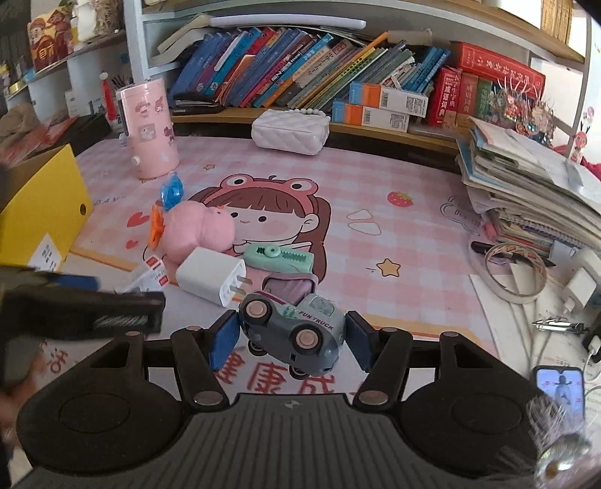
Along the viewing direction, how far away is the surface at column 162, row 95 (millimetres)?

359 mm

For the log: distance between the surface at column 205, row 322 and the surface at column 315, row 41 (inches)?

20.6 in

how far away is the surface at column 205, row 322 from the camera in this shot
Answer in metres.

0.230 m

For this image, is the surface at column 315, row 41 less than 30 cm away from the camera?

no

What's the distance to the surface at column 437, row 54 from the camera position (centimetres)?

38.5 cm

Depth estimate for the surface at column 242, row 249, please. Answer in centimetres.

29.6 cm

